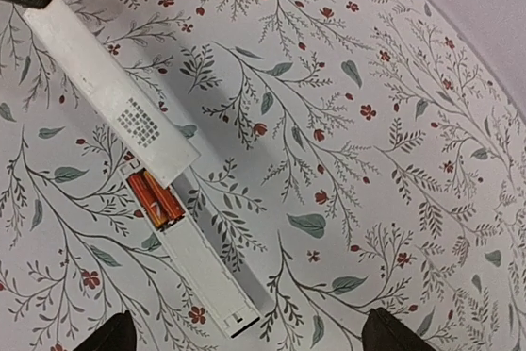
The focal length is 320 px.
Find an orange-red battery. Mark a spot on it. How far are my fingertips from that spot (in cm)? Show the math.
Where the fingertips would meet: pixel (248, 331), depth ≈ 9.3 cm
Orange-red battery: pixel (152, 205), depth ≈ 22.3 cm
Forward = object depth - fingertip depth = 22.3 - 9.3 = 13.0 cm
Right of the fingertips ≈ -6.7 cm
Down from the fingertips ≈ -2.4 cm
Straight-line distance = sqrt(forward^2 + right^2 + down^2) = sqrt(13.0^2 + (-6.7)^2 + (-2.4)^2) = 14.8 cm
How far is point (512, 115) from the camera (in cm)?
33.0
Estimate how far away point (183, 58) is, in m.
0.286
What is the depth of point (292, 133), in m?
0.277
